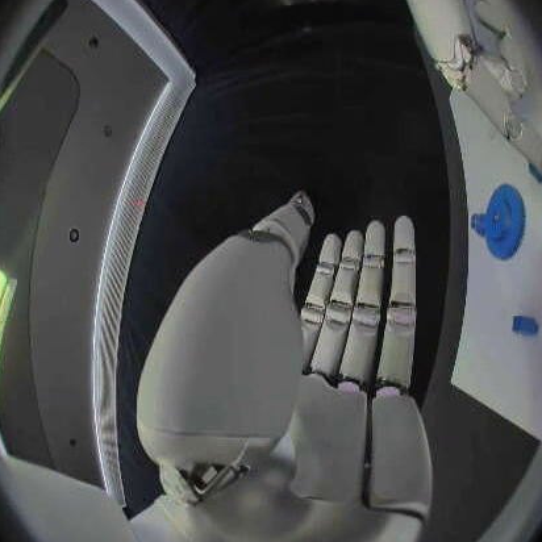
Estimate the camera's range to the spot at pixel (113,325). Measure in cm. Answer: 101.4cm
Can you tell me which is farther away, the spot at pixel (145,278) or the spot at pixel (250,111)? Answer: the spot at pixel (145,278)
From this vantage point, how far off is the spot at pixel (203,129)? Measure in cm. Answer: 93.7cm
